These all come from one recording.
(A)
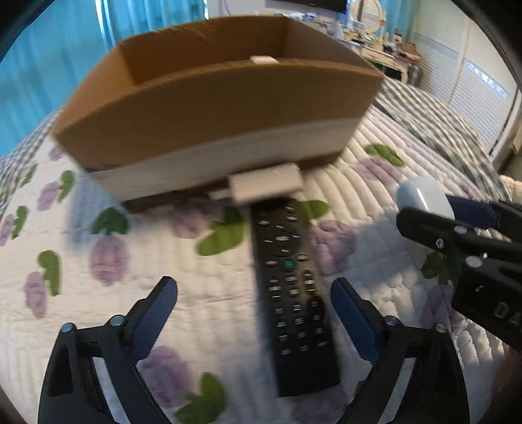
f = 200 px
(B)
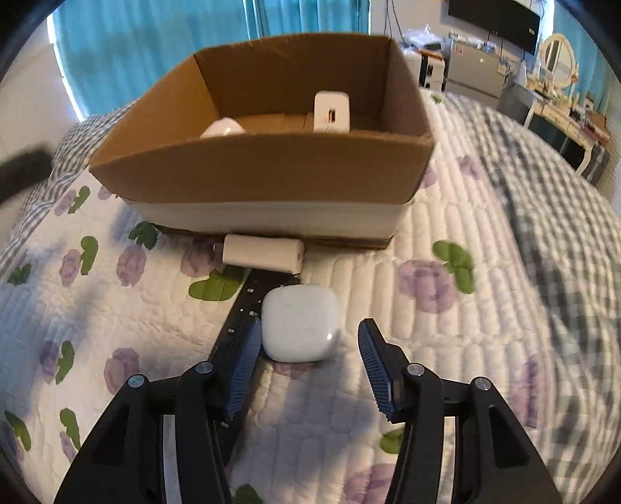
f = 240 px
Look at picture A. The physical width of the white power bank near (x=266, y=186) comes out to 22mm.
